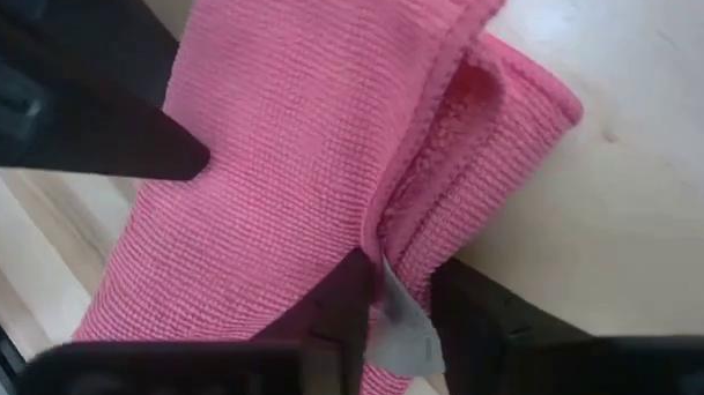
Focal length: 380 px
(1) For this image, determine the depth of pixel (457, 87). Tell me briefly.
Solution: Around 8.8 cm.
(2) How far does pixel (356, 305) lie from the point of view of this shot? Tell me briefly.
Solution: 7.6 cm.
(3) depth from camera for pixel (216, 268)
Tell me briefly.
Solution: About 11.8 cm.
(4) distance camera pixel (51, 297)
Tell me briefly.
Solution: Close to 15.2 cm.
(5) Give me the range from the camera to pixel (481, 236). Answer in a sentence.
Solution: The camera is 9.7 cm from pixel (481, 236).
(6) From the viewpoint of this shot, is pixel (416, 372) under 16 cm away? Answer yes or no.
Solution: yes
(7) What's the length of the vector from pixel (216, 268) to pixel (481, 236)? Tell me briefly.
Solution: Just about 7.9 cm.
